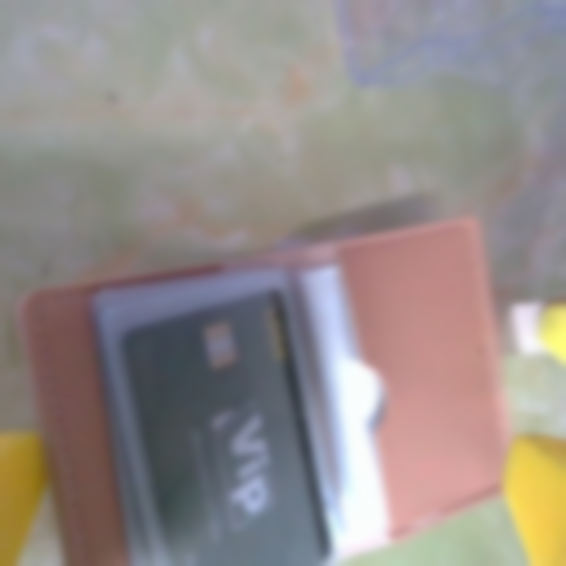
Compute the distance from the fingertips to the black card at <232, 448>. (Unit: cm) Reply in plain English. approx 2.6 cm
